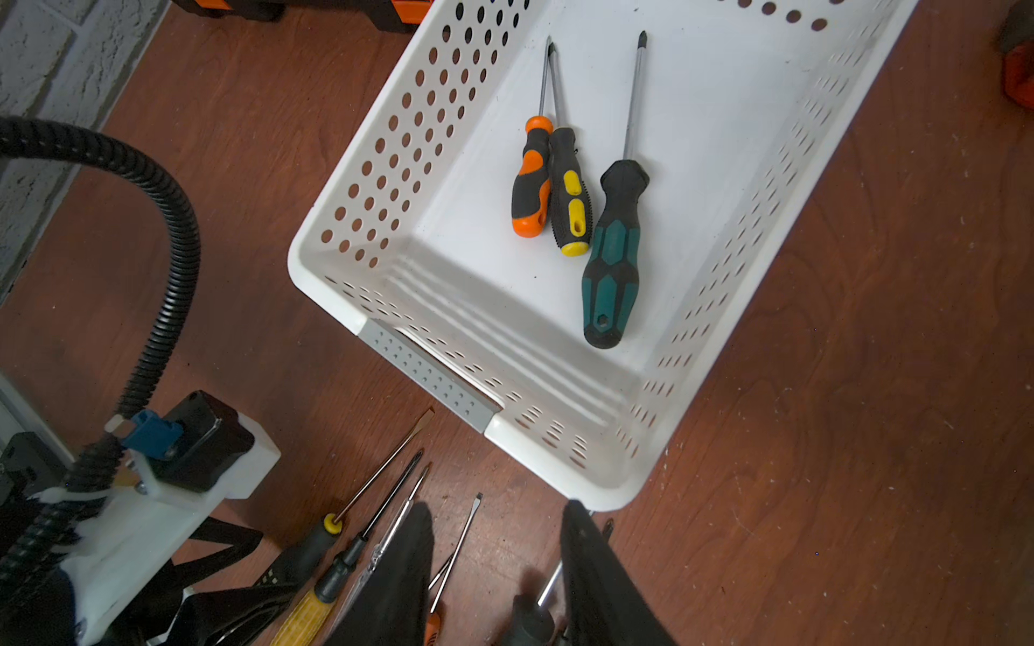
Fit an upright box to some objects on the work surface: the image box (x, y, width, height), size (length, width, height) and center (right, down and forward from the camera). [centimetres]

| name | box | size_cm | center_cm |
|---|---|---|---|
| black screwdriver | [547, 43, 45, 214] | [13.4, 2.4, 2.9] | [3.2, -10.3, 24.6] |

